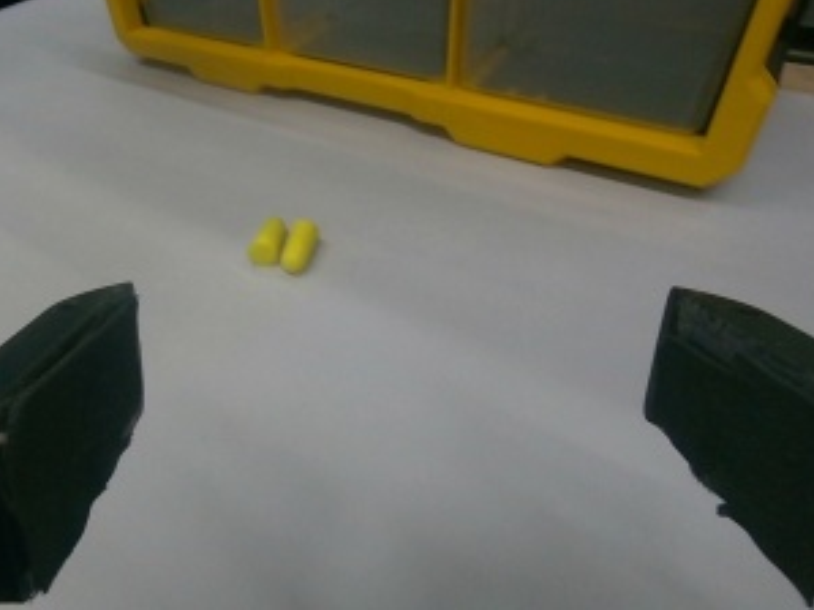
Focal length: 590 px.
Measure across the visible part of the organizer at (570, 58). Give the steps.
True size ≈ 31.7 cm
Edge pixels: (191, 72), (769, 72)
Size in the image = 769 − 191 = 578 px
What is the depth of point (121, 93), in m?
0.397
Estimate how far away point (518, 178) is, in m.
0.288
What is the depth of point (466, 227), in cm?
26.2
